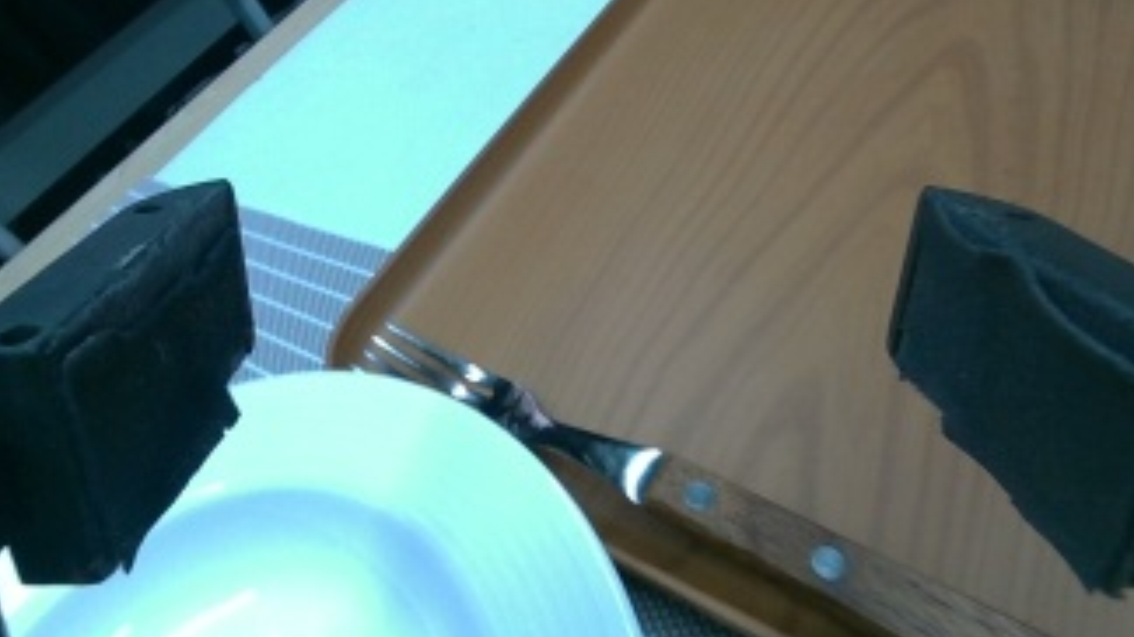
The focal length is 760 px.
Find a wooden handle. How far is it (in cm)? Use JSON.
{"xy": [946, 628], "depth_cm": 12.9}
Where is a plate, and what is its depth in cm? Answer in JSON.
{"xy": [372, 540], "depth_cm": 18.1}
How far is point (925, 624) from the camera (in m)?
0.13
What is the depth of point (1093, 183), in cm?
19.4
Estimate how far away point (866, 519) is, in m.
0.16
